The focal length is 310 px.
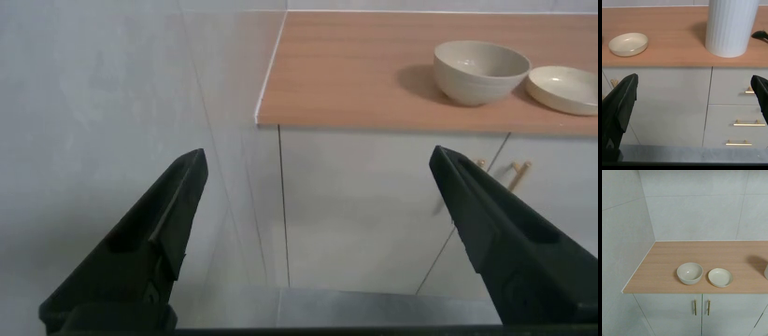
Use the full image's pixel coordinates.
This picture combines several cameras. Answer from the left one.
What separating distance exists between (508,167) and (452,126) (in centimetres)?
14.5

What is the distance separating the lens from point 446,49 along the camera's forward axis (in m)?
0.575

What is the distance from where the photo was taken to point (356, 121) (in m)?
0.455

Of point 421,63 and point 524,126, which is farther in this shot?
point 421,63

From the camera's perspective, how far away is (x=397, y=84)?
0.555m

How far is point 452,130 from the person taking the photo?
471 mm

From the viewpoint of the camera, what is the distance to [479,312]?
0.990 m

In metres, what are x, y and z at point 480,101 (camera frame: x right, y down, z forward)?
(0.297, -0.115, 0.497)

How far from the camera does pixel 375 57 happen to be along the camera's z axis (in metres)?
0.649

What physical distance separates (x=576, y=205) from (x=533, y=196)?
94 mm

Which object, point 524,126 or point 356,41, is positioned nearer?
point 524,126

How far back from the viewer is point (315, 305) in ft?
3.333

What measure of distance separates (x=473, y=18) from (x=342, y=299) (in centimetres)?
93.9

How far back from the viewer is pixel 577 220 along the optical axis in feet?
2.008

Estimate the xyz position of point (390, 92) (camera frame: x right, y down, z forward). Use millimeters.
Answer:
(160, -137, 531)

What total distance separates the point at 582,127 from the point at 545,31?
0.530 m
